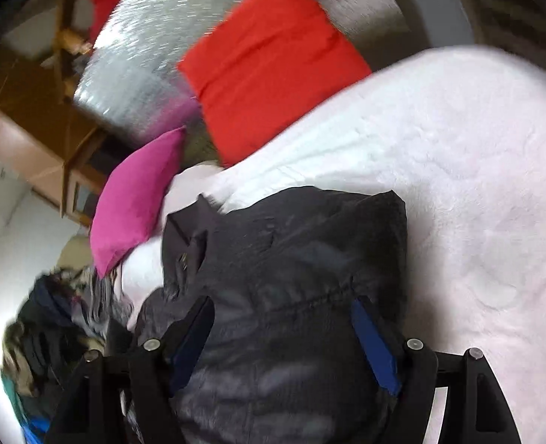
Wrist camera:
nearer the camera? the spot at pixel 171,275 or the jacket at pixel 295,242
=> I'd say the jacket at pixel 295,242.
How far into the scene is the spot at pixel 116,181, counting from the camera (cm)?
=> Roughly 51.9 cm.
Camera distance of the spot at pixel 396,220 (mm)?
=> Roughly 143 mm from the viewpoint.
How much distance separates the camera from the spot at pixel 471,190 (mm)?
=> Its depth is about 126 mm.
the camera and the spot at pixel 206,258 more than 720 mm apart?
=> nope
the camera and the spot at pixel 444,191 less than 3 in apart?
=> nope
